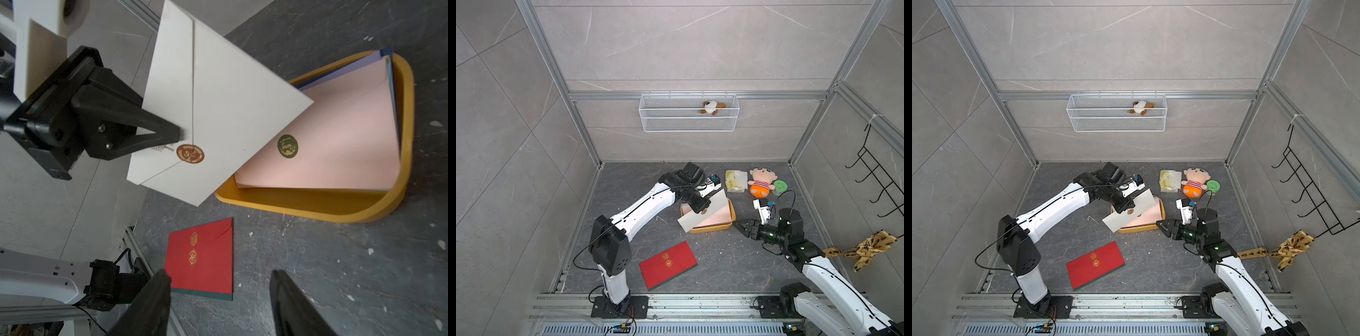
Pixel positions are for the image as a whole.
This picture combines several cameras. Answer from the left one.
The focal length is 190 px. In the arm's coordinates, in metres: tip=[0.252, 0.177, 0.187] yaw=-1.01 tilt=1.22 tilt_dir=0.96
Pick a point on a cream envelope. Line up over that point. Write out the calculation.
Cream envelope: at (226, 97)
Spot straight below the gripper: (350, 292)
Offset right in the image ~ 0.008 m, after correcting for the viewing angle (in raw pixels, the point is left of the landing spot)
Offset up in the image ~ 0.112 m
Image right, in the arm's axes = (cos(yaw), sin(yaw)) = (cos(-1.01), sin(-1.01)) = (0.532, -0.847)
Image up, in the arm's axes = (-sin(yaw), cos(yaw)) = (0.847, 0.532)
Move = offset right * image right + offset up * image up = 0.008 * (0.532, -0.847) + 0.112 * (0.847, 0.532) = (0.099, 0.053) m
Goal = tip + move = (0.252, 0.177) + (0.099, 0.053) = (0.351, 0.230) m
Distance to move = sqrt(0.099**2 + 0.053**2) = 0.112 m
Lined up already (within 0.02 m)? 0.112 >= 0.02, so no
